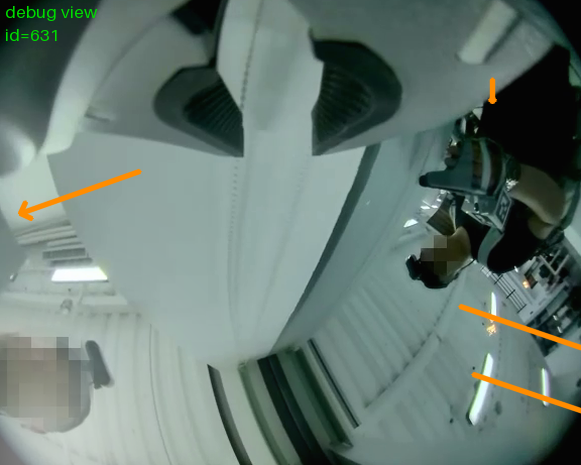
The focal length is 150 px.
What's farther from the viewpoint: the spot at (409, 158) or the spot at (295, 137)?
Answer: the spot at (409, 158)
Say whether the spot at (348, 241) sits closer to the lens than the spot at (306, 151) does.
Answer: no
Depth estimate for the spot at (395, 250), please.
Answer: about 2.785 metres
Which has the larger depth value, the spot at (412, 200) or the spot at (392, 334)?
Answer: the spot at (392, 334)
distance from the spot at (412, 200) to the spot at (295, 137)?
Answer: about 0.372 metres
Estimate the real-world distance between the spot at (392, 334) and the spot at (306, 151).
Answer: about 2.228 metres
